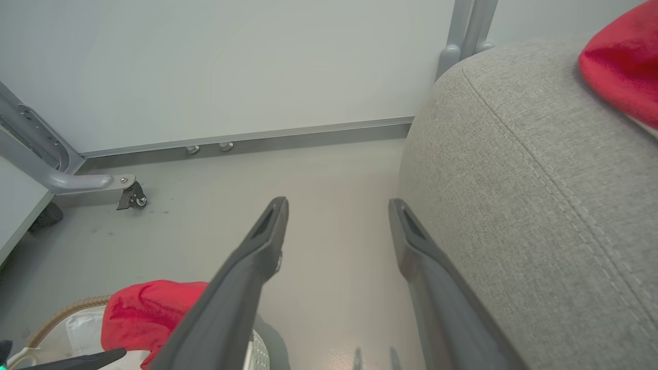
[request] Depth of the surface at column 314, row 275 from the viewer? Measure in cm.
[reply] 45.5 centimetres.
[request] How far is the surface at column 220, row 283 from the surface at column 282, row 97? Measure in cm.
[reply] 54.7 centimetres.
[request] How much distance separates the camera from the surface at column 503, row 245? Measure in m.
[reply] 0.162 metres.
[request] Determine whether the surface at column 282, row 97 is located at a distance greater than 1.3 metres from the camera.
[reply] No.
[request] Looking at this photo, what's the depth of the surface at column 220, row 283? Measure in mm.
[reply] 69 millimetres.
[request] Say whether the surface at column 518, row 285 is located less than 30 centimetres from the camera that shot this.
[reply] Yes.
